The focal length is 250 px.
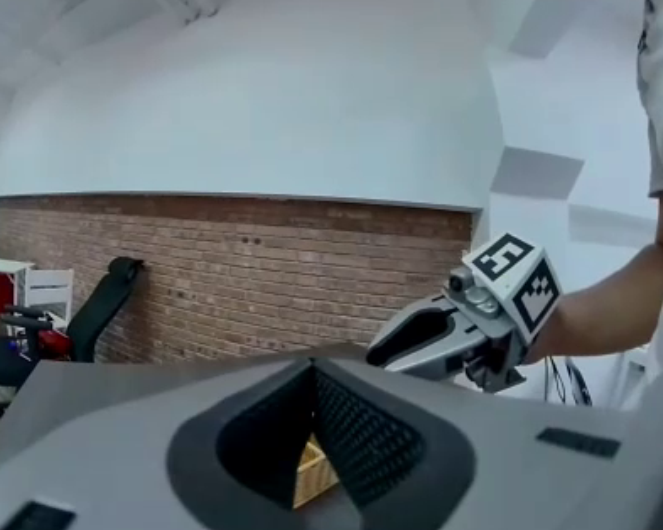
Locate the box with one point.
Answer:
(309, 473)

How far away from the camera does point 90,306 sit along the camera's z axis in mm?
1178

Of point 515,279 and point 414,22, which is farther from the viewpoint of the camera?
point 414,22

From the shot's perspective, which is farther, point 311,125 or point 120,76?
point 120,76

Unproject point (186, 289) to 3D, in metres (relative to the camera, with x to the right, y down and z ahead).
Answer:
(-0.844, 0.161, 1.361)

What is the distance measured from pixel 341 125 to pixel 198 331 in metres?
1.367

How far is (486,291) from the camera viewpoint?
246 mm

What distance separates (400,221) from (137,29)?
8.698 ft

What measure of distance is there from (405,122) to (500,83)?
457 millimetres

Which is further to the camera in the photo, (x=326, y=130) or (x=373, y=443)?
(x=326, y=130)

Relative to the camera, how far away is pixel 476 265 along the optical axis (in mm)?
264

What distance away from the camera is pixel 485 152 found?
3.381ft

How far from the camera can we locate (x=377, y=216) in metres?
1.239

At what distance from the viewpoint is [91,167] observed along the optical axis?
128.3 centimetres

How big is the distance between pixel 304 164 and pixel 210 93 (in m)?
0.773

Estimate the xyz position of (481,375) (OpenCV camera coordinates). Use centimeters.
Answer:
(15.9, 11.9, 24.7)

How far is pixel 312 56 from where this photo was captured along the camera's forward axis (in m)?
1.108

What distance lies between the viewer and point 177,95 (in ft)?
3.923
